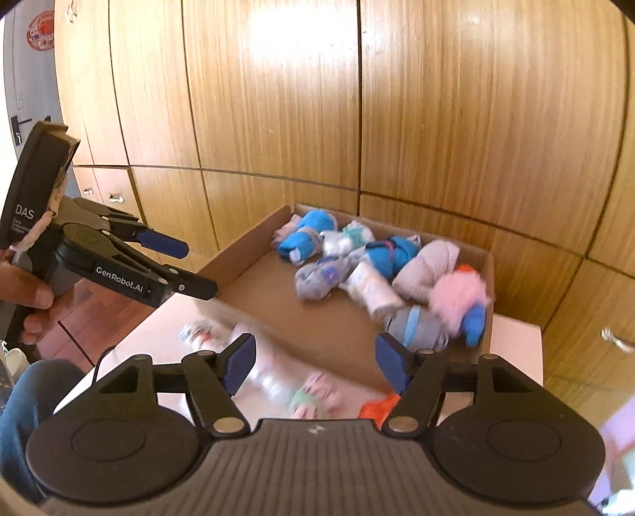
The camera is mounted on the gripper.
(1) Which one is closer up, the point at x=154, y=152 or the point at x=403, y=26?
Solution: The point at x=403, y=26
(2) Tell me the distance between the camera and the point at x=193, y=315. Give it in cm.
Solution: 33.4 cm
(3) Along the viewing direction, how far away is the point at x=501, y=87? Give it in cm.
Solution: 20.7 cm
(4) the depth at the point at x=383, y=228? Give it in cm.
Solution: 36.9 cm
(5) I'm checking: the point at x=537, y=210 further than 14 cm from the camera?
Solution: Yep
